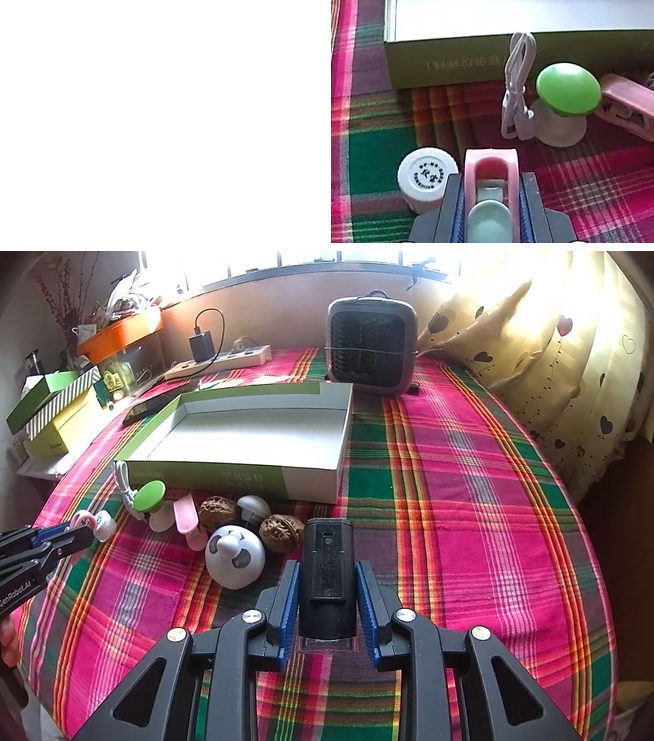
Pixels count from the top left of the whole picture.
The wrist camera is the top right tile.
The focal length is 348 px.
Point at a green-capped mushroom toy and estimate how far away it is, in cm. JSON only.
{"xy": [566, 96], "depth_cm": 16.4}
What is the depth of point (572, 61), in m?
0.20
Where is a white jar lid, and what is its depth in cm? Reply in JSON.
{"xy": [426, 178], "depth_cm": 14.4}
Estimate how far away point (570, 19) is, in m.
0.25
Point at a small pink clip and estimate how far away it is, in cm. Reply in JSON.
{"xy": [490, 192], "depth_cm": 11.4}
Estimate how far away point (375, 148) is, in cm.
17.2
